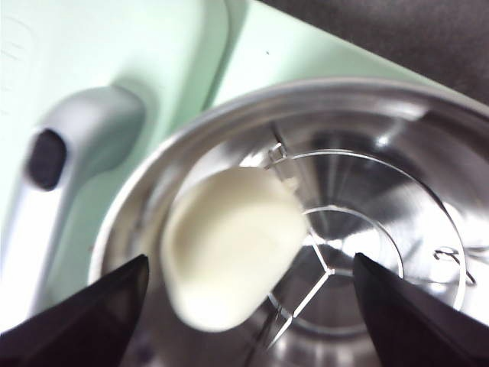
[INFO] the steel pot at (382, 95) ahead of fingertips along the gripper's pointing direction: 1.6 centimetres
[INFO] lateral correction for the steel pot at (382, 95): right
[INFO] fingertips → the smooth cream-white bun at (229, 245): 1.1 centimetres
